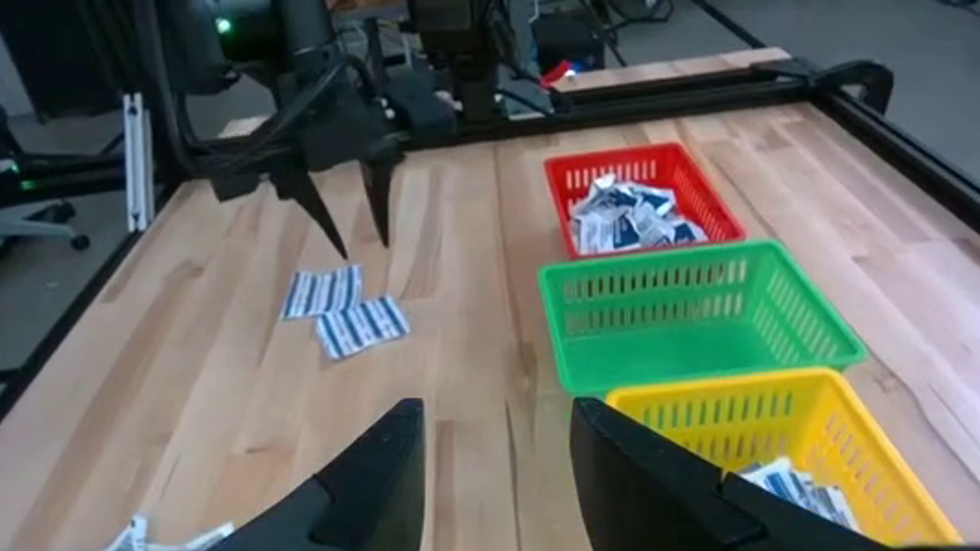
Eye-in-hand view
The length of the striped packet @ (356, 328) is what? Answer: ~2.5 in
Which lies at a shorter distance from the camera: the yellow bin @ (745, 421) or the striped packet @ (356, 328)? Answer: the yellow bin
